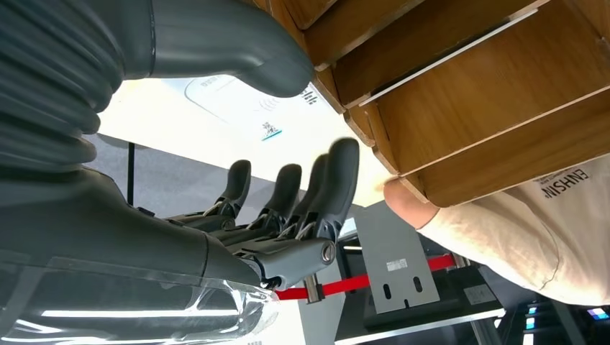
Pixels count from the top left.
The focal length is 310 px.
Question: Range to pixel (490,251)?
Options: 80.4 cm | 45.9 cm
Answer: 45.9 cm

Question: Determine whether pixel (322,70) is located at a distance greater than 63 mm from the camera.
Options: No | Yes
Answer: Yes

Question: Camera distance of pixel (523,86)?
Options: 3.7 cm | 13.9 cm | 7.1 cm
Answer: 13.9 cm

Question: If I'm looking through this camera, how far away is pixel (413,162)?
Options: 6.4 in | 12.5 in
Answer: 6.4 in

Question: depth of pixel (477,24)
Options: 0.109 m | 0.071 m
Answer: 0.109 m

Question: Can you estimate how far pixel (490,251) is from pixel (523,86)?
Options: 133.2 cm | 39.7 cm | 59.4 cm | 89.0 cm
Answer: 39.7 cm

